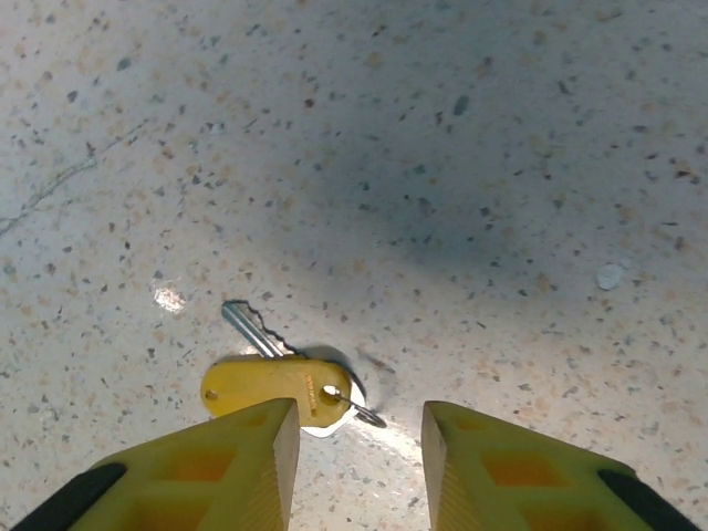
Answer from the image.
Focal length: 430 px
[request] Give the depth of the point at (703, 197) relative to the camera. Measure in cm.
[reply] The point at (703, 197) sits about 11.5 cm away.
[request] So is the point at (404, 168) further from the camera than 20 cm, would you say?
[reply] no
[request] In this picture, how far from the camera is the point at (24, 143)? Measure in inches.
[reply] Its depth is about 5.1 in.
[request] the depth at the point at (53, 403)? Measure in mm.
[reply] Roughly 146 mm from the viewpoint.
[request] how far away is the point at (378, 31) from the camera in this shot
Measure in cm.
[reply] About 11.4 cm from the camera.
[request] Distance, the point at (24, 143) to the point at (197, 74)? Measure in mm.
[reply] It's about 58 mm.
